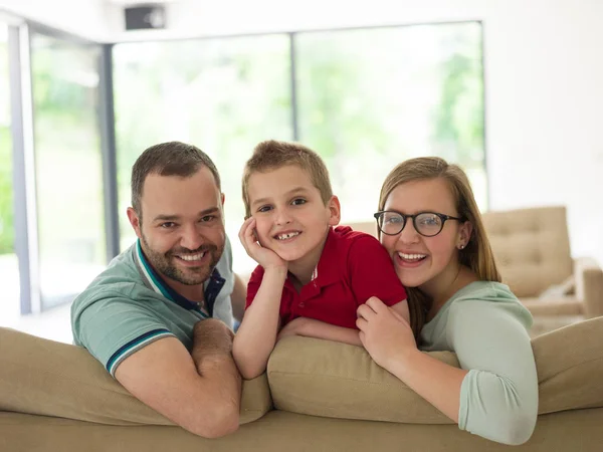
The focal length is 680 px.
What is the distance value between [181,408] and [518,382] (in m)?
0.63

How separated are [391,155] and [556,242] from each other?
3.08 m

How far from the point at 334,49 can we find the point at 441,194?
5.91m

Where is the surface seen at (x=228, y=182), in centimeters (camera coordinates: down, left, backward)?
(-48, 81, -751)

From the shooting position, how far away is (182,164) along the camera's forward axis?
5.63 feet

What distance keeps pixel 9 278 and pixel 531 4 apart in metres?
5.53

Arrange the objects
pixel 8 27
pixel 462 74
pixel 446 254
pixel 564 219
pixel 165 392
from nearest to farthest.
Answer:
pixel 165 392 → pixel 446 254 → pixel 564 219 → pixel 8 27 → pixel 462 74

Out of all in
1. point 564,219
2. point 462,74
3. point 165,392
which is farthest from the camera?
point 462,74

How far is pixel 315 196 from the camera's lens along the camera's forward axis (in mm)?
1660

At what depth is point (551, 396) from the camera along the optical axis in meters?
1.28

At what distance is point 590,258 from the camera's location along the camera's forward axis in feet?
14.3

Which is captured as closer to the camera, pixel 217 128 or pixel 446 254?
pixel 446 254

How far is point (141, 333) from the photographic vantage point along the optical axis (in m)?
1.38

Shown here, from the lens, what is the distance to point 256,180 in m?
1.64

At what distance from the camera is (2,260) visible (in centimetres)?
586

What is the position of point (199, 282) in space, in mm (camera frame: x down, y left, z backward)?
(150, 269, -1790)

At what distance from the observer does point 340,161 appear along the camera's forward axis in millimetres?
7398

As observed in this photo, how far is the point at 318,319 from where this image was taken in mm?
1641

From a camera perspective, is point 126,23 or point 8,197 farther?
point 126,23

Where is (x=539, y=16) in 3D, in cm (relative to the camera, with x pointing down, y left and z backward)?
(-206, -233, -666)

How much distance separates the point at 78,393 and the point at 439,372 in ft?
2.33

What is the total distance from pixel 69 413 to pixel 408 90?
636 cm

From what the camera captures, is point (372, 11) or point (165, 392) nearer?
point (165, 392)
